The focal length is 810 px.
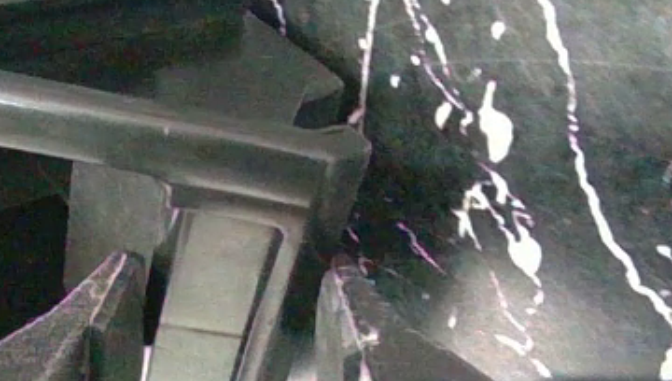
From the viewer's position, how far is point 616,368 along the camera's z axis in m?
0.140

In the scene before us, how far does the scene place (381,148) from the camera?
0.161m

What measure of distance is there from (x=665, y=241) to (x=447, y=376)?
60 millimetres

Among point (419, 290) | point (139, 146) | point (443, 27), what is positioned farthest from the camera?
point (419, 290)

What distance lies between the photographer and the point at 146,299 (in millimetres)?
134

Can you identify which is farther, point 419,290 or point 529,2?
point 419,290

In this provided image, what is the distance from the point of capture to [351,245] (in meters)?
0.174

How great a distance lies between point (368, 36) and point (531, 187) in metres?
0.042

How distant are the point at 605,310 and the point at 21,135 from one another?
0.098 m

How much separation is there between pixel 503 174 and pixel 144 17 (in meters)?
0.072

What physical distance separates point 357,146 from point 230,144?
21 mm

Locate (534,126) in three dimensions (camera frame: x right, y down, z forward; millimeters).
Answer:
(33, -11, 137)

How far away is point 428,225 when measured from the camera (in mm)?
159

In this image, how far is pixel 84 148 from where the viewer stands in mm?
116

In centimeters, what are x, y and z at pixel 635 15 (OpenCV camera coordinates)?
(4.3, -2.5, 12.1)

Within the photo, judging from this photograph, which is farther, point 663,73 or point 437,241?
point 437,241

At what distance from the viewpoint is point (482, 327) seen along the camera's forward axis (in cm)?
15.8

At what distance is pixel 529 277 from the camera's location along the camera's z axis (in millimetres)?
147

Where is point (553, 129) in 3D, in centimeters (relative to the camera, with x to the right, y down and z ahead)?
(3.5, -1.0, 13.5)

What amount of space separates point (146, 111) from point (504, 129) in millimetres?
61

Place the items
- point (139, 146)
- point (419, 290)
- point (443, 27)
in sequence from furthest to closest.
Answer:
point (419, 290) > point (443, 27) > point (139, 146)

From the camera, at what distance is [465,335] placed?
0.161m
